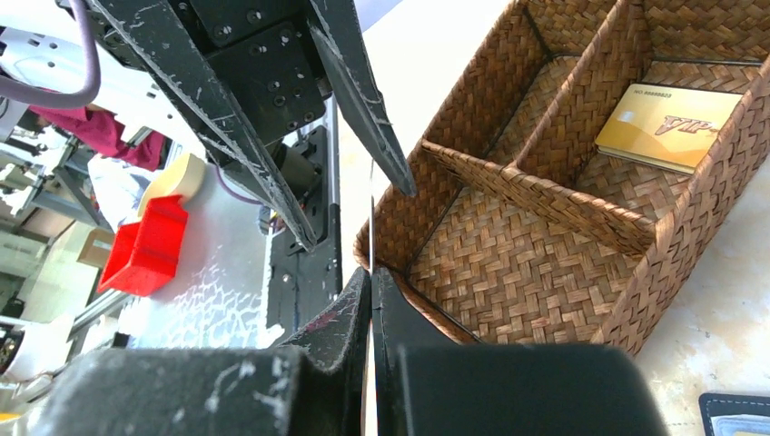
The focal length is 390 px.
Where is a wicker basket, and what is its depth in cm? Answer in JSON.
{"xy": [544, 242], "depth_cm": 30.0}
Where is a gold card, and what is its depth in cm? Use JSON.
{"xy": [664, 124], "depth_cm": 26.6}
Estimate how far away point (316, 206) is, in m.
0.501
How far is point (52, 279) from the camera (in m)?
2.994
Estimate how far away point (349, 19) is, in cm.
14.6
